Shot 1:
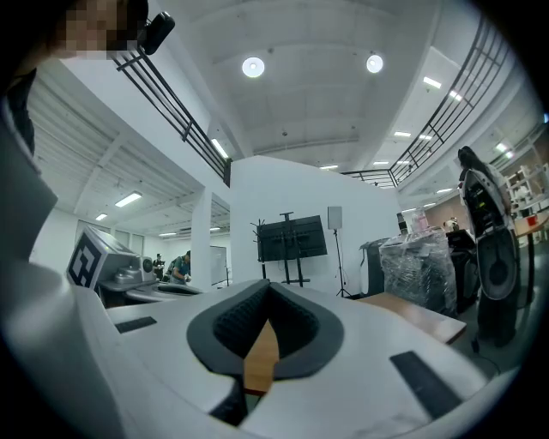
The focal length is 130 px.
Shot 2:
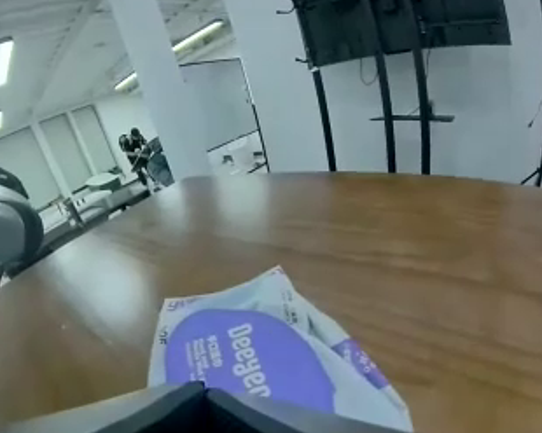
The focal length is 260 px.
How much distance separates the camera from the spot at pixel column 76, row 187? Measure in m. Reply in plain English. The spot at pixel column 76, row 187 sits about 4.41 metres away.
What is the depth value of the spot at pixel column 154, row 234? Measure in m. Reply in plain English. About 0.38 metres.
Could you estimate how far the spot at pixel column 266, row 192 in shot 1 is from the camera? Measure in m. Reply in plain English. 2.81 metres.
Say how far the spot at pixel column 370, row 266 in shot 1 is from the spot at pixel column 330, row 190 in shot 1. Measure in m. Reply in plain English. Straight line: 1.64 metres.
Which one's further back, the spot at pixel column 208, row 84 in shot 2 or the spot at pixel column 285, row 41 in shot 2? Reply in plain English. The spot at pixel column 208, row 84 in shot 2, I'd say.
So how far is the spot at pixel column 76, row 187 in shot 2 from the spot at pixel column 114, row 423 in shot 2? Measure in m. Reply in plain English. Close to 5.82 metres.
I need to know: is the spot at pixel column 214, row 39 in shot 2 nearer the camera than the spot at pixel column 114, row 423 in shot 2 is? no
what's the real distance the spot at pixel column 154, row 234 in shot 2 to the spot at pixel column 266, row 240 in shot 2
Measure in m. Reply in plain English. Roughly 0.19 metres in a straight line.
